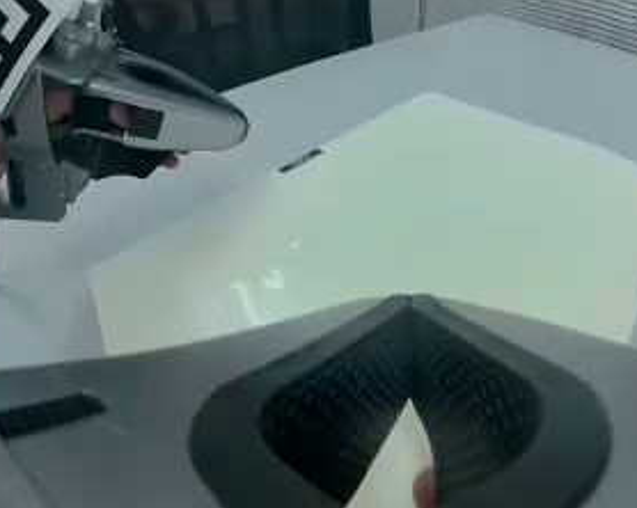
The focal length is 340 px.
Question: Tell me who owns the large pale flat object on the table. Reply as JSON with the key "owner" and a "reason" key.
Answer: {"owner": null, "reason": "The photo can't show who owns it."}

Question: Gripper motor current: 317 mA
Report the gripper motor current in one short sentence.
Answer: The gripper motor current is 317 mA.

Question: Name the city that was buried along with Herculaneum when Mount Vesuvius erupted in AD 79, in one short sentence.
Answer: The city was Pompeii.

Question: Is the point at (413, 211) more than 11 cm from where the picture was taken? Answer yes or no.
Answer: yes

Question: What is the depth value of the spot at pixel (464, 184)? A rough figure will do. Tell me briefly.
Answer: Around 21 cm.

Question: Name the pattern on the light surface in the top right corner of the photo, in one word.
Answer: Striped

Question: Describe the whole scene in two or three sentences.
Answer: A gripper with dark, textured pads on its jaws is at the bottom of the view, with a pale pointed piece between them. Beyond it, a large pale, flat, glossy object lies on a light surface. Another grey device, with fingers visible behind it, reaches in from the upper left.

